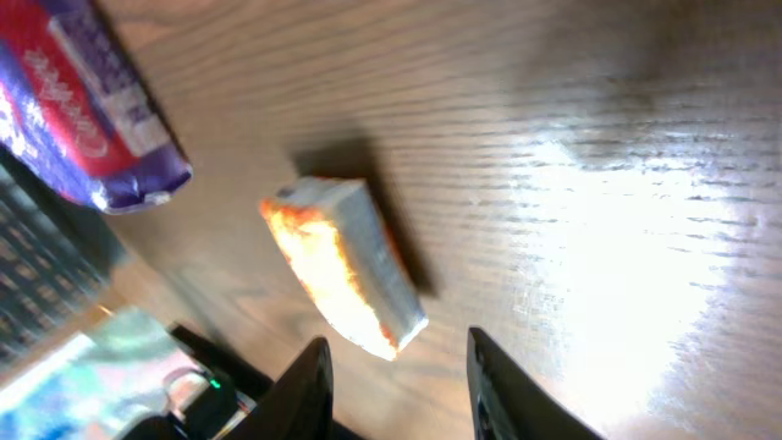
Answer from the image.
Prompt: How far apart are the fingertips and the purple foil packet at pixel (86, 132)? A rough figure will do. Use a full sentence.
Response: The separation between the fingertips and the purple foil packet at pixel (86, 132) measures 8 inches.

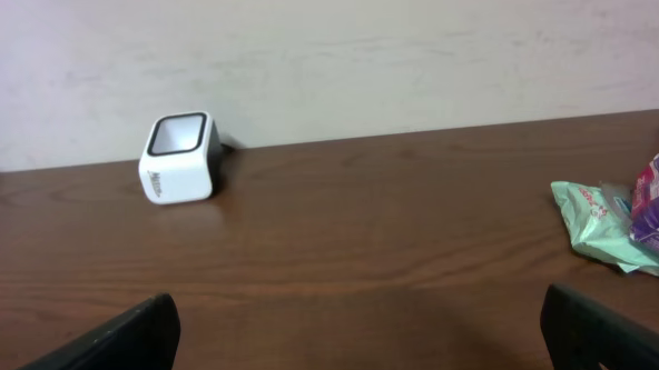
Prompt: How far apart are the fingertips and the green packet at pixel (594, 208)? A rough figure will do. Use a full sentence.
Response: The separation between the fingertips and the green packet at pixel (594, 208) measures 13 inches.

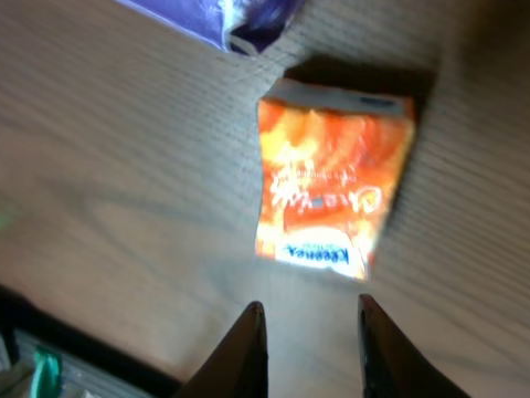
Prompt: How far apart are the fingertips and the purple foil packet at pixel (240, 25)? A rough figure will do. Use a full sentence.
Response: The separation between the fingertips and the purple foil packet at pixel (240, 25) measures 3 inches.

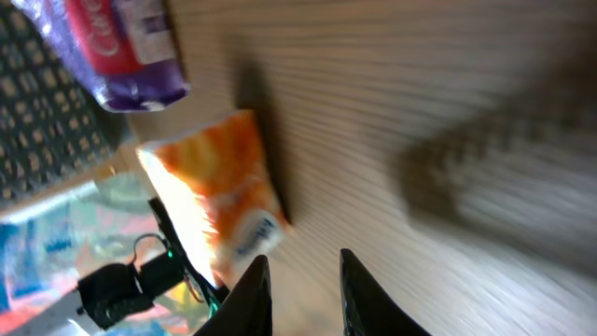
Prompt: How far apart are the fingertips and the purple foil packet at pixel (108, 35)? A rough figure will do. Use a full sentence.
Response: The separation between the fingertips and the purple foil packet at pixel (108, 35) measures 6 inches.

